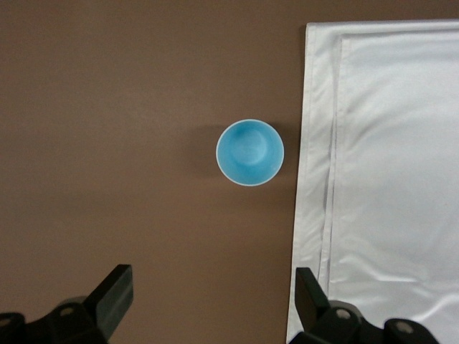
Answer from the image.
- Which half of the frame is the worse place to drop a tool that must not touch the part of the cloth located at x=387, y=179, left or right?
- right
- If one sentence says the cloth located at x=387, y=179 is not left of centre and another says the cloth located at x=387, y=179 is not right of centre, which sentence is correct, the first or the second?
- the first
